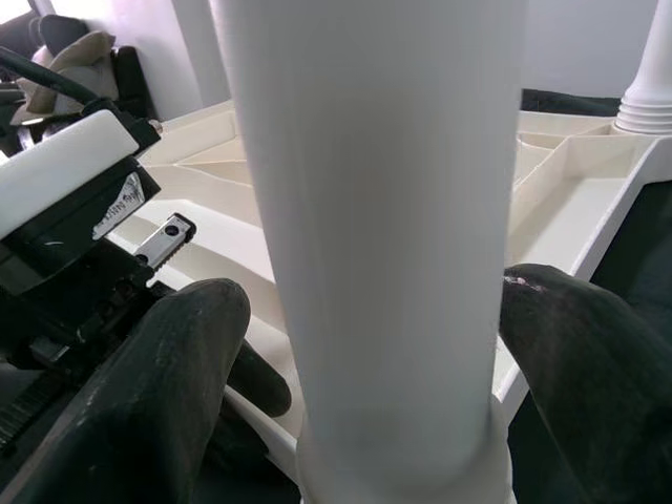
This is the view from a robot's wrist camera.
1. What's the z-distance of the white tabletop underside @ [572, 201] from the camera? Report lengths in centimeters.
I'd say 33.9 cm.
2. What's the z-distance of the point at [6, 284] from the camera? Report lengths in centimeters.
I'd say 10.9 cm.
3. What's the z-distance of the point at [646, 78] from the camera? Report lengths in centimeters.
I'd say 30.2 cm.
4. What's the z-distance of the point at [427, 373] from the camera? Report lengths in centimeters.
I'd say 6.4 cm.
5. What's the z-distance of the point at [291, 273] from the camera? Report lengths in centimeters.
I'd say 6.3 cm.
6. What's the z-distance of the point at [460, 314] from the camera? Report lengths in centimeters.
I'd say 6.1 cm.
